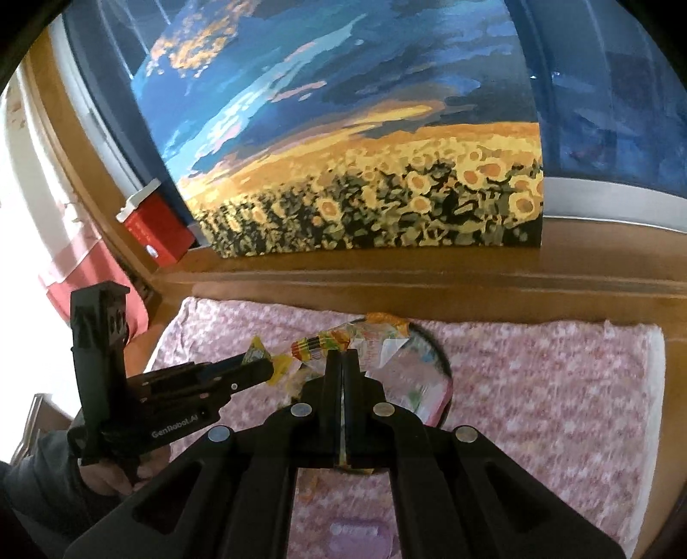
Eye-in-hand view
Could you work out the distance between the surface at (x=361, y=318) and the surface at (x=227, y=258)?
28.8 cm
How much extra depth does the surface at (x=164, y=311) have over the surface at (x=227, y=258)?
20.3 cm
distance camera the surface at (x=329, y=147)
22.8 cm
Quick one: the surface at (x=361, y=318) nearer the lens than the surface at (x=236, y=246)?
Yes
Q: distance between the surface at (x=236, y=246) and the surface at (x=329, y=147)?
24.9 cm
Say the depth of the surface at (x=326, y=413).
8.1 cm
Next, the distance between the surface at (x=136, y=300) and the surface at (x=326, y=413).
84.7 cm
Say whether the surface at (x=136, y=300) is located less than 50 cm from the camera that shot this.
No
